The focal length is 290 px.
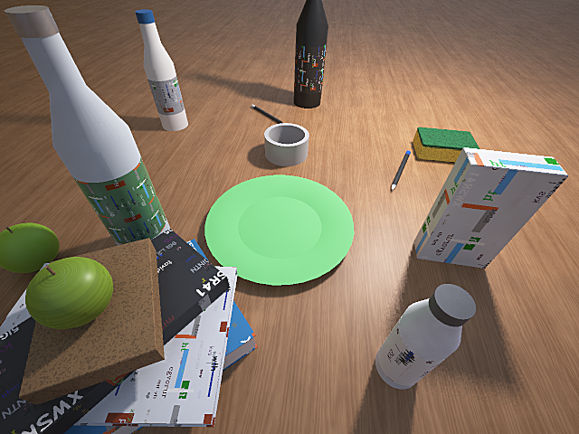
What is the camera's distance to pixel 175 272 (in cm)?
32.6

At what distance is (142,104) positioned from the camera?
2.554 ft

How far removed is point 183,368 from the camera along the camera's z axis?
0.915ft

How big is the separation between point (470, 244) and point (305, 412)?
30.6 centimetres

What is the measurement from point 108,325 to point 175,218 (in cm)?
25.2

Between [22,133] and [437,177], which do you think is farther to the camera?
[22,133]

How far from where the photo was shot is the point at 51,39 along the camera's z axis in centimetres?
24.5

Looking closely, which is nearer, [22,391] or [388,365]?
[22,391]

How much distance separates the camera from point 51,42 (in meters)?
0.245

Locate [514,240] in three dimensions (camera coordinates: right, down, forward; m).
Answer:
(0.368, 0.039, 0.471)

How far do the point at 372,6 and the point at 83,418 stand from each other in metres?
2.212

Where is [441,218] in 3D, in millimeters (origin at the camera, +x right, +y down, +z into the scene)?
(200, 2, 376)

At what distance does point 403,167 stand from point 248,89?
533mm

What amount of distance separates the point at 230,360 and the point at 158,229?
0.205 m

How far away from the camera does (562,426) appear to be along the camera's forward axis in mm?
297

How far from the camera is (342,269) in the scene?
16.69 inches

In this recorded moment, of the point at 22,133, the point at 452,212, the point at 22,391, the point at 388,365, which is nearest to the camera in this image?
the point at 22,391

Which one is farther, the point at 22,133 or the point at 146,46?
the point at 22,133

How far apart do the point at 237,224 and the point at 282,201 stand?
0.095 metres

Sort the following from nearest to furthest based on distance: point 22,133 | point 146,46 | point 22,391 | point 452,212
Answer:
point 22,391 < point 452,212 < point 146,46 < point 22,133

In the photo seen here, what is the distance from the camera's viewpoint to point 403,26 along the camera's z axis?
1.438 m

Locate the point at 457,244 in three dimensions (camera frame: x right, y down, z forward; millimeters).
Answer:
(237, 39, 405)

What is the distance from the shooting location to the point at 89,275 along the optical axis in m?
0.237
